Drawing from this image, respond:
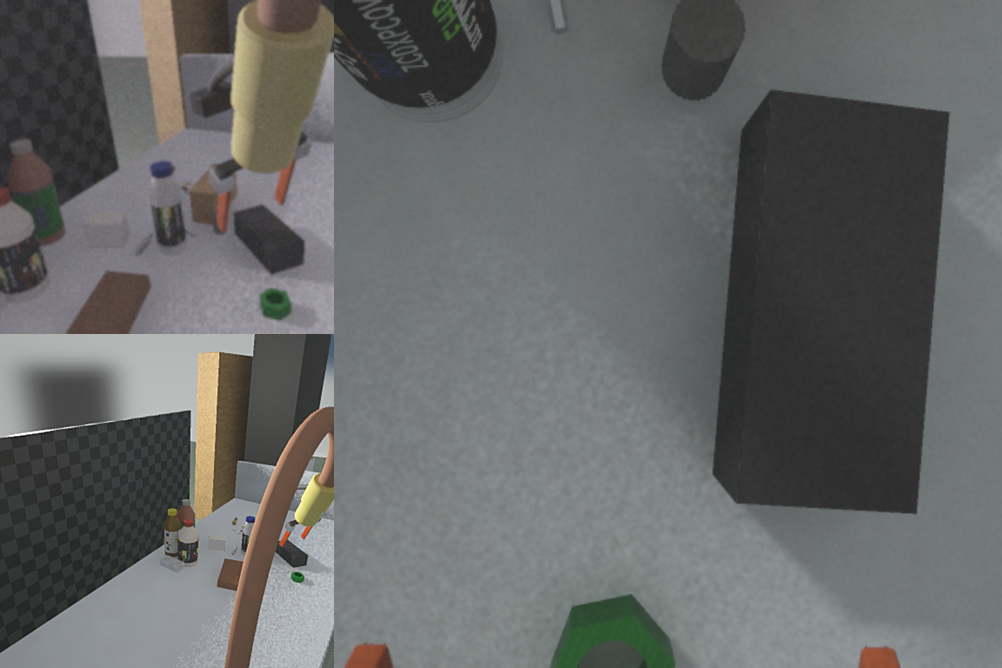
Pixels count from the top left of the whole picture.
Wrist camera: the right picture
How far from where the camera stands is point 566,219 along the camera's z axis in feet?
0.71

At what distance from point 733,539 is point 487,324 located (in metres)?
0.10

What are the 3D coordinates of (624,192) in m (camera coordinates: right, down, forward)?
(-0.013, -0.043, 0.219)

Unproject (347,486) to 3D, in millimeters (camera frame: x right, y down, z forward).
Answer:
(-95, 45, 211)

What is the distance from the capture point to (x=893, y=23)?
228 millimetres

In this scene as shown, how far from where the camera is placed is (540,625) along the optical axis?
0.22m

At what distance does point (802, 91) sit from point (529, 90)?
0.278 ft

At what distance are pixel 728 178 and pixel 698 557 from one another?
11.8cm

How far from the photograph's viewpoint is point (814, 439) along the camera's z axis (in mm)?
186

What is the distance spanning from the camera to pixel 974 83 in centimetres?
23.1

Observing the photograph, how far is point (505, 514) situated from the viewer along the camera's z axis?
216 mm

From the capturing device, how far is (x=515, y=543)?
0.22 metres

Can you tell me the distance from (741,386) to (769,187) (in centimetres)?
5.2

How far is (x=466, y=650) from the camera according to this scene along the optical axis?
0.21 metres

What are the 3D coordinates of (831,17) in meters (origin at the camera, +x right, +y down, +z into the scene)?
(0.052, -0.101, 0.226)

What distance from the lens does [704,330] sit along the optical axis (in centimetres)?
22.2

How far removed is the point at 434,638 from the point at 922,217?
0.608 ft

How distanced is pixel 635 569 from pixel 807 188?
0.12 meters
